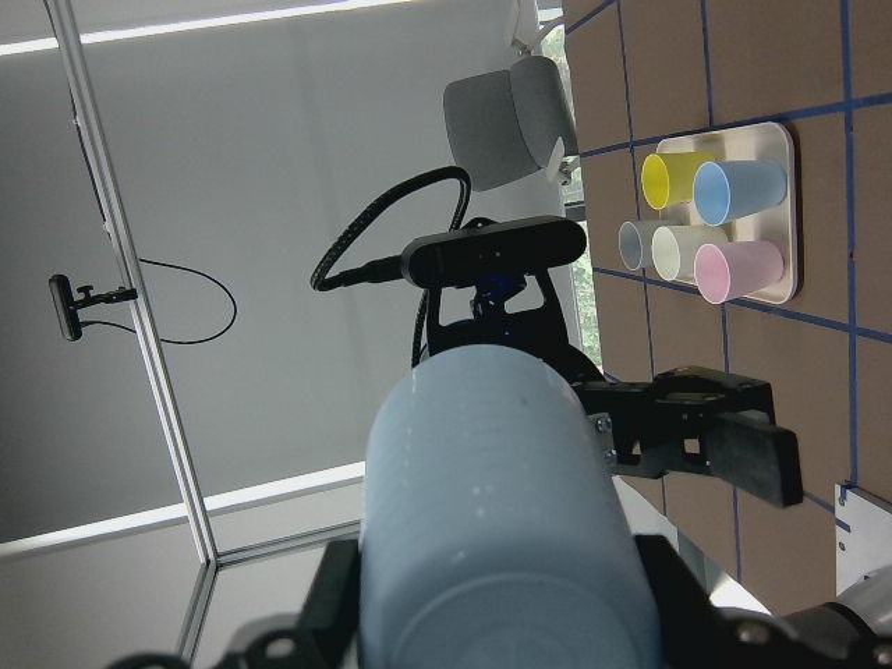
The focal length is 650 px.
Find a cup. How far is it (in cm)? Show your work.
Position in the image: (732, 188)
Edges: (739, 160), (742, 216)
Span in the image = sqrt((742 - 739)^2 + (216 - 160)^2) = 56 px
Real span ≈ 6.5 cm
Distance from the camera = focal length * real span / span in the image = 650 * 6.5 / 56 = 75.4 cm
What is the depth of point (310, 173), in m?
2.21
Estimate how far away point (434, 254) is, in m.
0.31
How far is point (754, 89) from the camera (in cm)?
78.3
